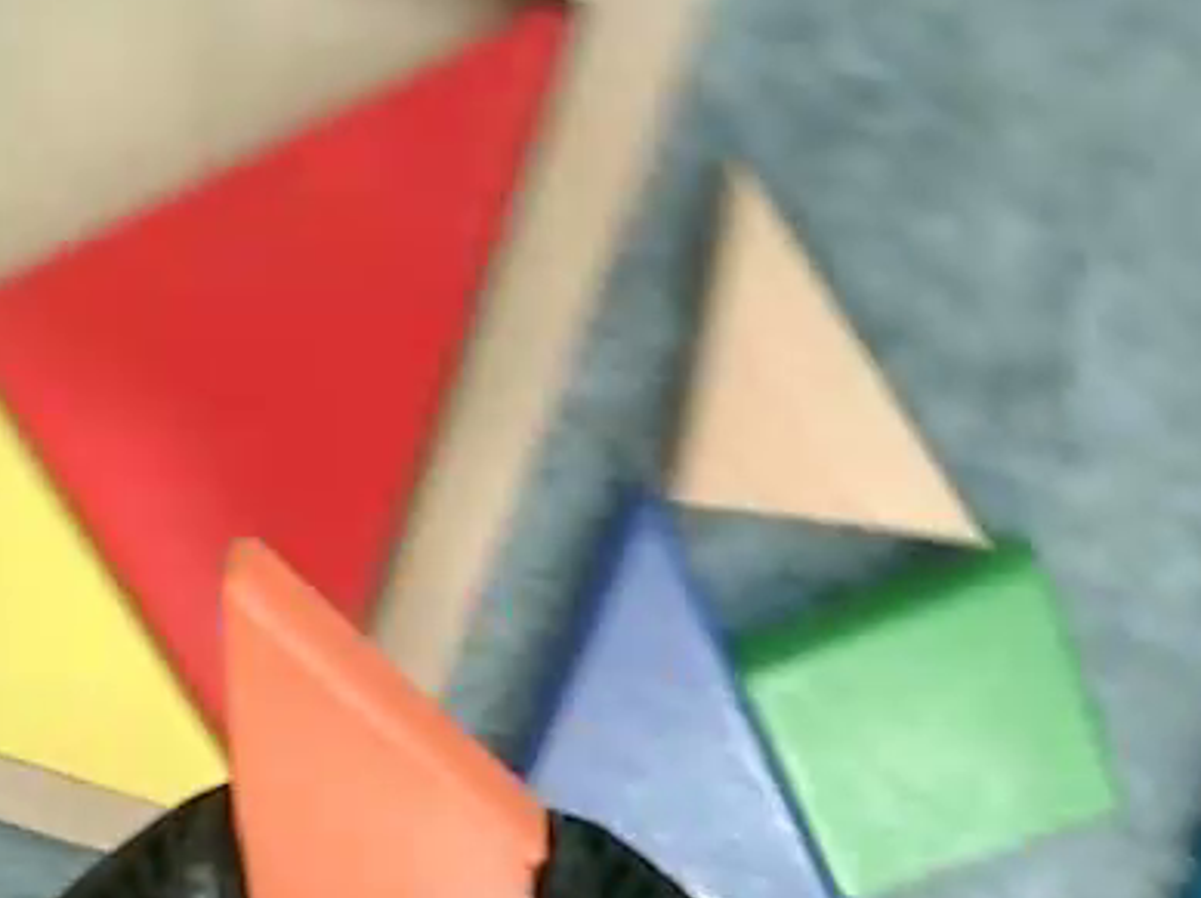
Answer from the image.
Prompt: If the blue triangle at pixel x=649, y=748 tows the green square behind it, which way is the pair heading in the image, left or right?
Response: Left

Prompt: If this shot were displayed mirrored, like a selfie preview, is the blue triangle on the left or right of the green square?
Response: Right

